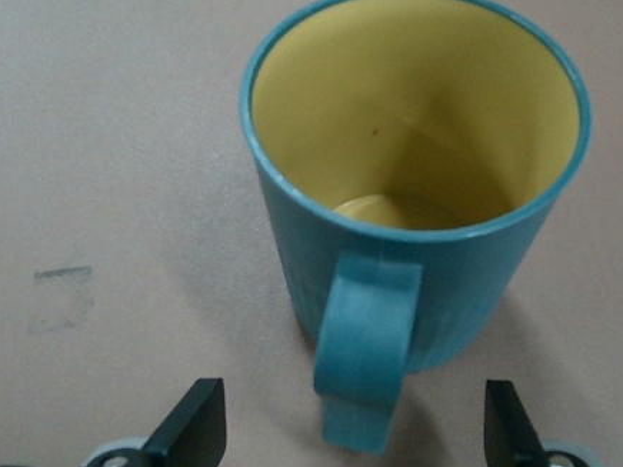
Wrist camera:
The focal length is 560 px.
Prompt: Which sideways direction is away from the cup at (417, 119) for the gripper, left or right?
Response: left

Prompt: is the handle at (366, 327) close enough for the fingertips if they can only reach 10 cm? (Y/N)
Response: Y

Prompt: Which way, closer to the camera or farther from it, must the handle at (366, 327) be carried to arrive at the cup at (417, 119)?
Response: farther

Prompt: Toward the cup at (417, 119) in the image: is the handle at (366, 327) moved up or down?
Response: up

